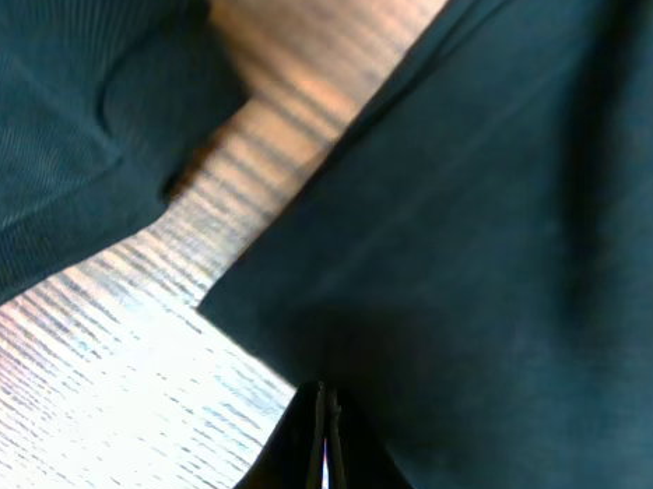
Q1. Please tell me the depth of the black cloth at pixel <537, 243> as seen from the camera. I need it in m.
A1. Depth: 0.111 m.

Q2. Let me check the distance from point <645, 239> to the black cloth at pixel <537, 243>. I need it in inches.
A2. ~1.0 in

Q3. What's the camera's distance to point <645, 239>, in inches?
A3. 4.2 in.

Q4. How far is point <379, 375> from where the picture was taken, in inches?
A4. Approximately 4.7 in.

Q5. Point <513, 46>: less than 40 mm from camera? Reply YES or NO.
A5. NO

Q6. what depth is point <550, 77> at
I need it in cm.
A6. Estimated at 10.3 cm.

